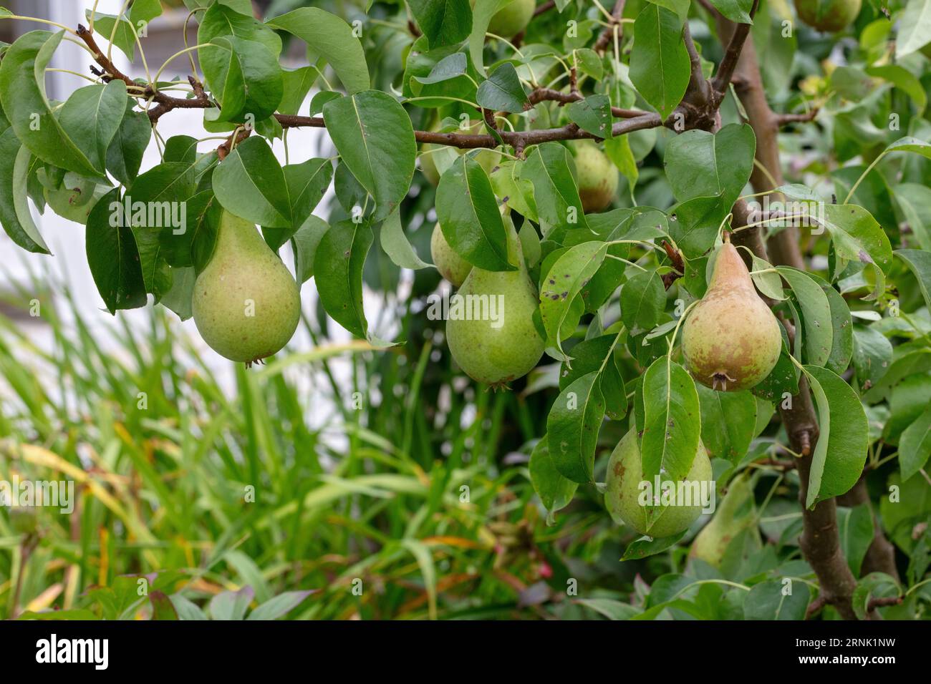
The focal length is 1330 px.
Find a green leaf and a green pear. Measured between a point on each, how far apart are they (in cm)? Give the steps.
Green leaf: pixel (836, 436), depth: about 76.3 cm
Green pear: pixel (500, 332), depth: about 81.4 cm
Gap across the image: about 20.1 cm
Depth gap = 81.4 - 76.3 = 5.1 cm
Distance = sqrt(gap across the image^2 + depth gap^2) = sqrt(20.1^2 + 5.1^2) = 20.7 cm
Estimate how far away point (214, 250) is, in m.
0.809
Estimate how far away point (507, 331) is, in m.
0.816
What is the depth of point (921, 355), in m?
0.991
